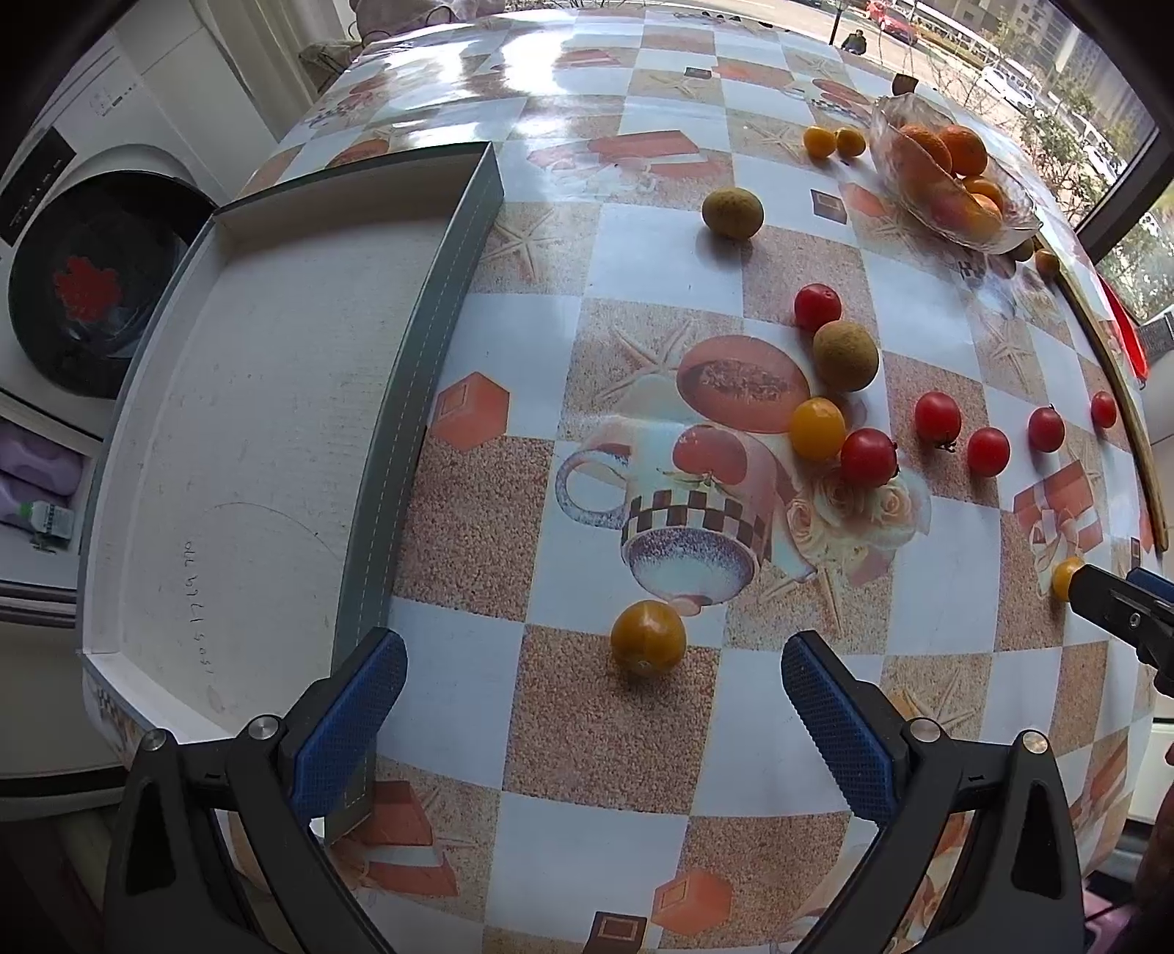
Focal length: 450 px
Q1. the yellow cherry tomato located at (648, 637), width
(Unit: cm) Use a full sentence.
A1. To grasp the yellow cherry tomato located at (648, 637), the gripper must open about 2.2 cm.

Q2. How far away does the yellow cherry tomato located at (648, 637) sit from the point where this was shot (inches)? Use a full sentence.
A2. The camera is separated from the yellow cherry tomato located at (648, 637) by 4.9 in.

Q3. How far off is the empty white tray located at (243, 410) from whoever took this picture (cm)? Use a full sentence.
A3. The estimated depth of the empty white tray located at (243, 410) from the camera is 16.7 cm.

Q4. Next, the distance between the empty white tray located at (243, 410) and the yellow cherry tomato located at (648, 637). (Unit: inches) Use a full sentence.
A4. distance from the empty white tray located at (243, 410) to the yellow cherry tomato located at (648, 637) is roughly 8.1 in

